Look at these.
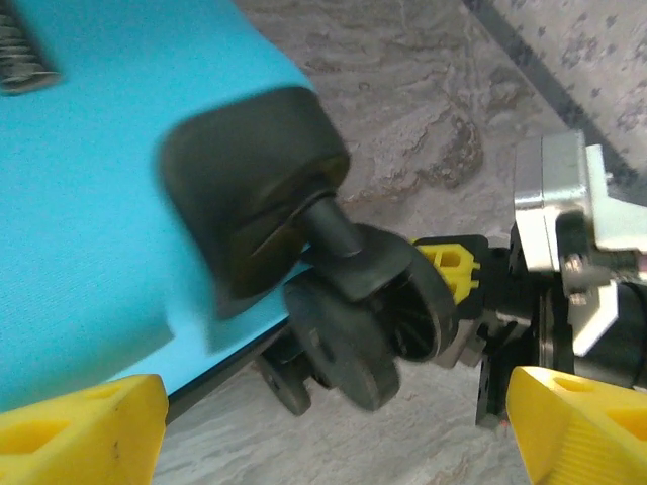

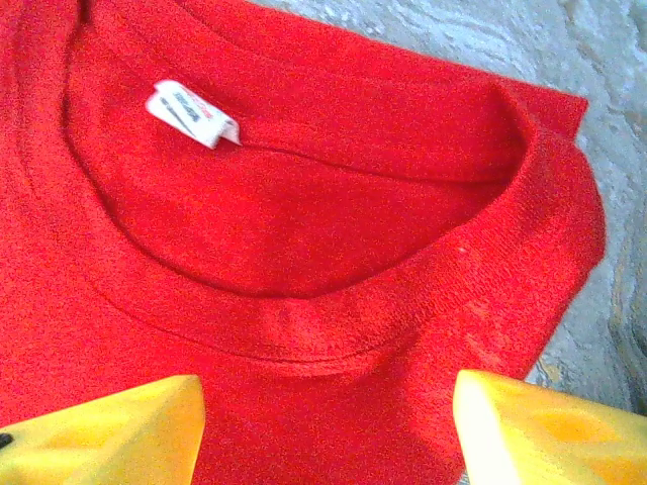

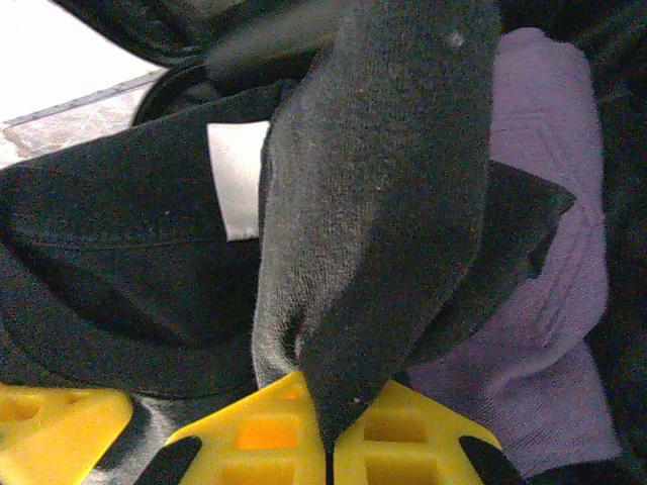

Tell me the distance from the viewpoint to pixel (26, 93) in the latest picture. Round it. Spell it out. Sixty-one centimetres
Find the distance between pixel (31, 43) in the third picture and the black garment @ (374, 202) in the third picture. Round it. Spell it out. Sixty-two centimetres
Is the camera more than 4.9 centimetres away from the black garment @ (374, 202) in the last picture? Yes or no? Yes
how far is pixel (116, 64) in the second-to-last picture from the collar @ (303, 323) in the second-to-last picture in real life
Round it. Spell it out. Twelve centimetres
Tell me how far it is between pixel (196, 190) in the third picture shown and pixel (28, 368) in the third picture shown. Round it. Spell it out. Eight centimetres
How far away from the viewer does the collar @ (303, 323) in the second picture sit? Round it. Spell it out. Thirteen centimetres
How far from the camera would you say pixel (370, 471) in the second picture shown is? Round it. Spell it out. Thirteen centimetres
